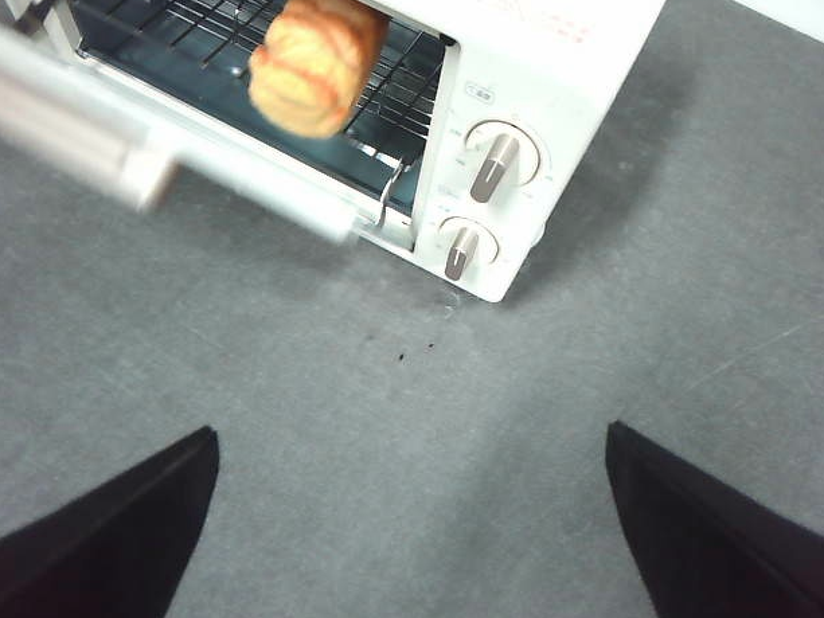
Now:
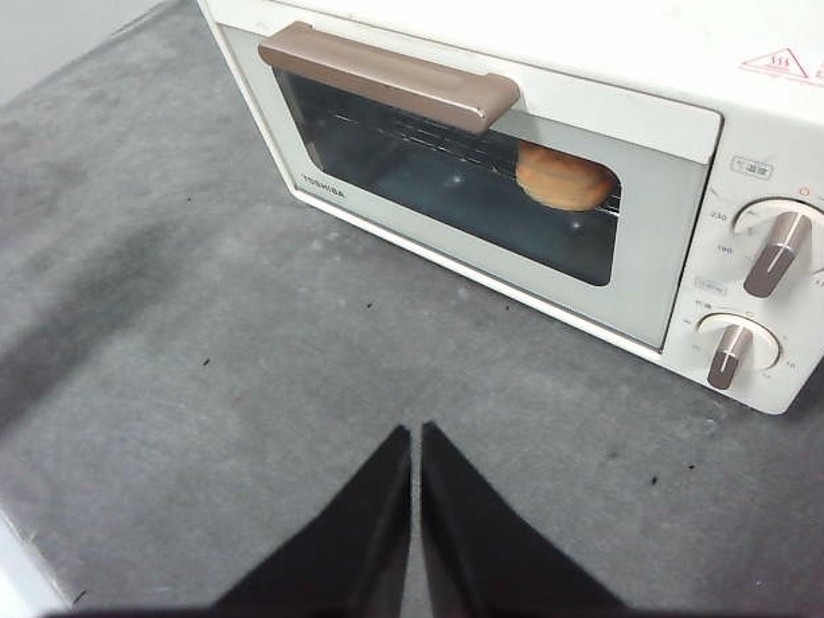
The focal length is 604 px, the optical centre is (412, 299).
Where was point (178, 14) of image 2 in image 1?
out of view
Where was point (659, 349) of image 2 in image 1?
[411, 249]
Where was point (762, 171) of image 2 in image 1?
[487, 96]
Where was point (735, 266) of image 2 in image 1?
[466, 177]
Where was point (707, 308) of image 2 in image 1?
[447, 212]
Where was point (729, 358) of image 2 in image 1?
[460, 254]
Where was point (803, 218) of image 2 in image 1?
[513, 139]
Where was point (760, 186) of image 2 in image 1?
[485, 109]
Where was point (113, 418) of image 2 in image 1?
out of view
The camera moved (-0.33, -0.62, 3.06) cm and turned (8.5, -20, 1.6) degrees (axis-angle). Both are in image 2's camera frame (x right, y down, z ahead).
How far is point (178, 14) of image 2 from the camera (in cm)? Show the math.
Match in image 1: out of view, so can't triangulate
Depth by eye ≈ 78.1 cm
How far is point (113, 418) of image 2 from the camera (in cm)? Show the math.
Match in image 1: out of view, so can't triangulate
Depth by eye ≈ 42.6 cm
